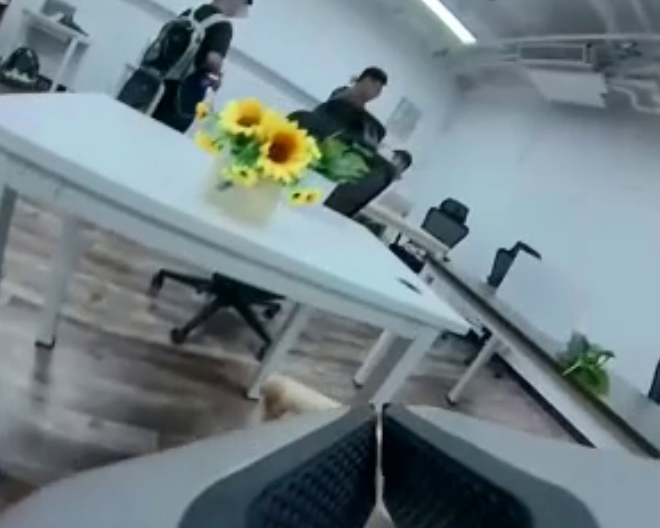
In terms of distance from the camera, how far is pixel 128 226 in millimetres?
425

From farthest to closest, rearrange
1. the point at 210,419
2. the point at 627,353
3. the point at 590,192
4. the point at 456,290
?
the point at 590,192
the point at 627,353
the point at 456,290
the point at 210,419

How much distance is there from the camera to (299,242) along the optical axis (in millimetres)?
588

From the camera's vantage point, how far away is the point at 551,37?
7.945 ft

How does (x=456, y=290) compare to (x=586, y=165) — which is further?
(x=586, y=165)

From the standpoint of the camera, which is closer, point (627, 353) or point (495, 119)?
point (627, 353)

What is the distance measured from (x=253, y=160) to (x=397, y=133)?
4.747 metres

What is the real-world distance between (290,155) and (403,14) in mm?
4828

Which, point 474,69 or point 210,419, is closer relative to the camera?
point 210,419

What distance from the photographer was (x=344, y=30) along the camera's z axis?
3.923m

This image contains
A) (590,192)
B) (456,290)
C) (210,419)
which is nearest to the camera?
(210,419)

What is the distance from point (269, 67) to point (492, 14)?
282.8 centimetres

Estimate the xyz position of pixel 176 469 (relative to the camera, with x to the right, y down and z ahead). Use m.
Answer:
(-0.041, 0.054, 0.082)

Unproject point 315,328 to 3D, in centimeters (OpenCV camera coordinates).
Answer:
(-9.0, 38.5, 203.6)

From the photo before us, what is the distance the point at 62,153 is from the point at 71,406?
0.835 meters

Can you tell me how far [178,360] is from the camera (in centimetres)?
126.1

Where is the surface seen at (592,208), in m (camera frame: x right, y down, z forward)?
(2.471, -0.495, 2.659)

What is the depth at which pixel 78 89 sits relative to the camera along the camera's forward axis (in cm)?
346.8

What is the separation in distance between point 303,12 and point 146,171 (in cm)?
443.6

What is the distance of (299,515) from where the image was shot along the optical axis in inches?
3.16

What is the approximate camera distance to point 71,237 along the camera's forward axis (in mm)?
861

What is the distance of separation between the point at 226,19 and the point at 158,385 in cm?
221.9

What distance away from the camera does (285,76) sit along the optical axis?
4.044 metres
